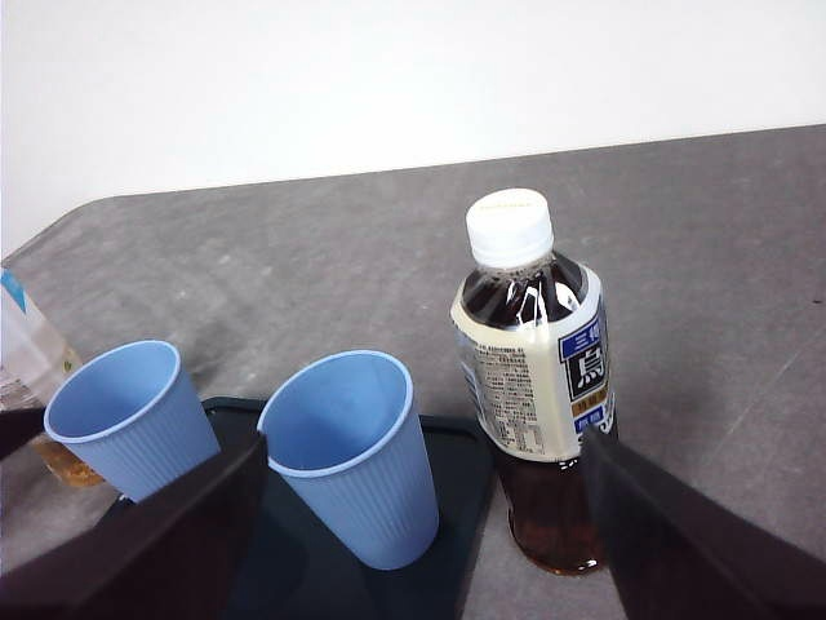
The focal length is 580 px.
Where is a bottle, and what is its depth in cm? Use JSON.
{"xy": [529, 310], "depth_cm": 21.2}
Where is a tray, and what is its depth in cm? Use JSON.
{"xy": [297, 574], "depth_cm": 34.3}
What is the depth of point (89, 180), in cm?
91.2
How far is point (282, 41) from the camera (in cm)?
68.8
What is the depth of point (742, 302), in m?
0.429
